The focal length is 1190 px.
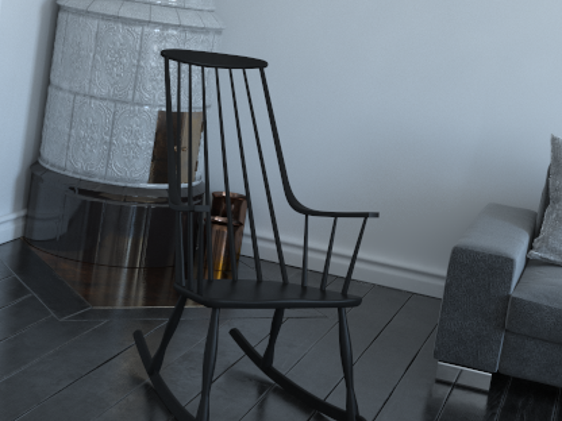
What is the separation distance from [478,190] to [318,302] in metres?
1.91

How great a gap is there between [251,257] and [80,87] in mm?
1161

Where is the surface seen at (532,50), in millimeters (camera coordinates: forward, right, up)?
(4989, 1071, 679)

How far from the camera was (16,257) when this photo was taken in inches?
192

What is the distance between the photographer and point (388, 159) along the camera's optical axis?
5240mm

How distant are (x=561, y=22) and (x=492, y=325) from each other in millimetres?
1553

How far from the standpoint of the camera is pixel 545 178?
5.06 meters

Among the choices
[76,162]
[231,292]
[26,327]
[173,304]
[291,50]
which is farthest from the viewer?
[291,50]

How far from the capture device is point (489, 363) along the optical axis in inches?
160

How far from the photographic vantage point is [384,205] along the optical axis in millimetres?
5277

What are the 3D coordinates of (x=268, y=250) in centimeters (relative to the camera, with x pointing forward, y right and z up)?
(544, -6, -18)

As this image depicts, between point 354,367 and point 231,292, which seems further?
point 354,367

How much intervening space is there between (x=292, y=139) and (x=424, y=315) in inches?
39.6

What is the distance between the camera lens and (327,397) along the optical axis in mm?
3858

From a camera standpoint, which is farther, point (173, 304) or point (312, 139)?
point (312, 139)

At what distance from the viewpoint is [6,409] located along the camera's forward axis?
3.36m

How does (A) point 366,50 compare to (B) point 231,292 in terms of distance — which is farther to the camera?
(A) point 366,50

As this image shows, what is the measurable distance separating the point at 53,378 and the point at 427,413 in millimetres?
1166

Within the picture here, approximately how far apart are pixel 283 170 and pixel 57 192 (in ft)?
4.72

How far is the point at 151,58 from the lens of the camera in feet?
15.8

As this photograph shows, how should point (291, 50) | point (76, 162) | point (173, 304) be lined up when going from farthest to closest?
point (291, 50) → point (76, 162) → point (173, 304)

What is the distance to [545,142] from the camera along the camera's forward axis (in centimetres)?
503

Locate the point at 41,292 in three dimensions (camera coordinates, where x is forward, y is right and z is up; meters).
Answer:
(4.47, -0.88, -0.30)
